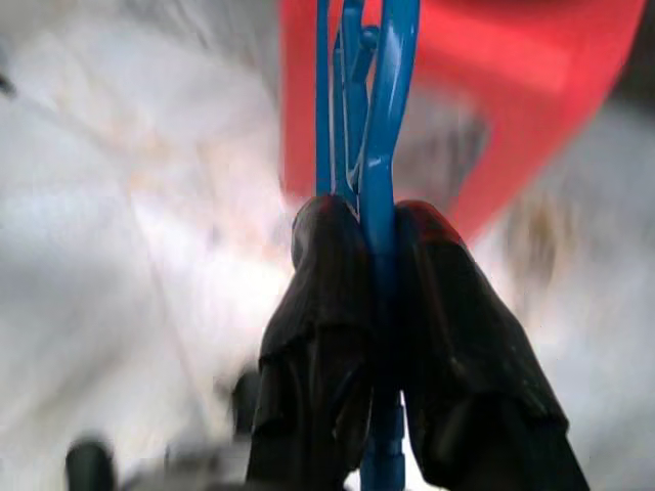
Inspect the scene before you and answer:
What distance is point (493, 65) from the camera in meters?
0.294

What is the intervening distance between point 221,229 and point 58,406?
36.7 centimetres

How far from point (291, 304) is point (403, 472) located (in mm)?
43

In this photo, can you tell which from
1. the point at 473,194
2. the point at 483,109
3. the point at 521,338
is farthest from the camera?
the point at 473,194

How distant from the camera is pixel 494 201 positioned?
437 millimetres

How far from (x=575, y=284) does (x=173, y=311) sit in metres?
0.669

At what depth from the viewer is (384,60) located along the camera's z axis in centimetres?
7.7

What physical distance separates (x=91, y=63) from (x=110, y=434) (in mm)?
687

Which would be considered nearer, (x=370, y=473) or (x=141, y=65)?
(x=370, y=473)

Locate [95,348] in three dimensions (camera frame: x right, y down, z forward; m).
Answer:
(-0.370, 0.174, 0.651)

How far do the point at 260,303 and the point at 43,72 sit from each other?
65.2 cm

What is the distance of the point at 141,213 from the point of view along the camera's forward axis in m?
0.701

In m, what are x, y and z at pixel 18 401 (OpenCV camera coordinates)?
(-0.477, 0.251, 0.631)

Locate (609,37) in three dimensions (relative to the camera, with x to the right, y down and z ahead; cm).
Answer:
(20.0, -14.4, 29.2)

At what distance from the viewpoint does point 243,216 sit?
27.31 inches

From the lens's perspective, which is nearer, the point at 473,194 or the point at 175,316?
the point at 473,194

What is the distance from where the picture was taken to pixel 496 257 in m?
0.691

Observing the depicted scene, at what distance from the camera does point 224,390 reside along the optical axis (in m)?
0.634

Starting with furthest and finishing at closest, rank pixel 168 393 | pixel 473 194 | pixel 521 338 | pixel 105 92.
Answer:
1. pixel 105 92
2. pixel 168 393
3. pixel 473 194
4. pixel 521 338

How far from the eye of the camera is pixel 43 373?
64.1 centimetres

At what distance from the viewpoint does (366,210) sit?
0.082 m
